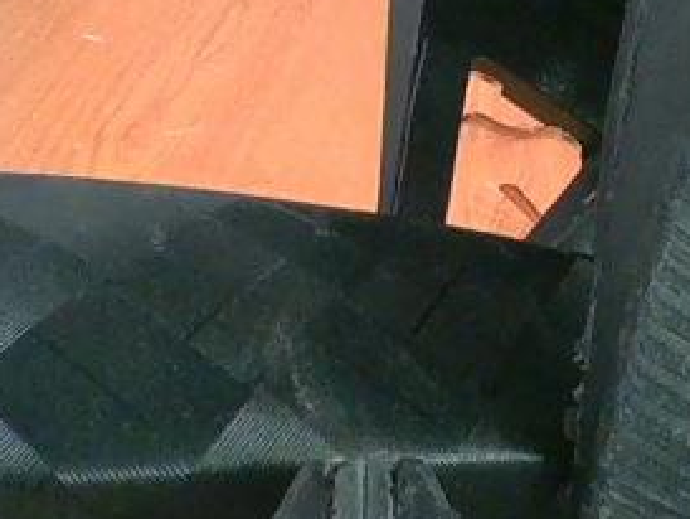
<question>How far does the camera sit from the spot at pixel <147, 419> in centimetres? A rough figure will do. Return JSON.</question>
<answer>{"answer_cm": 10}</answer>
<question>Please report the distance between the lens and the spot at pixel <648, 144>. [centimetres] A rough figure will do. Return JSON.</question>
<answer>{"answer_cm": 10}</answer>
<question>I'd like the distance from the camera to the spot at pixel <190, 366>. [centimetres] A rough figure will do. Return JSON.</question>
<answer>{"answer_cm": 10}</answer>
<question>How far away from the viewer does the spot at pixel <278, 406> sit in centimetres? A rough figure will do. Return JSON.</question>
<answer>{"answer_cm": 10}</answer>
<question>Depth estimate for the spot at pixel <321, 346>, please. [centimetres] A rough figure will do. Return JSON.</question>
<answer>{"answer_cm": 11}</answer>
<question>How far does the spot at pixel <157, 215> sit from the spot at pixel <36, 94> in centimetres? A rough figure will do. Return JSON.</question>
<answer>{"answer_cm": 45}</answer>
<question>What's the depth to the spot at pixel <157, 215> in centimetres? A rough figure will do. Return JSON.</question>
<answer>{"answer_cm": 12}</answer>
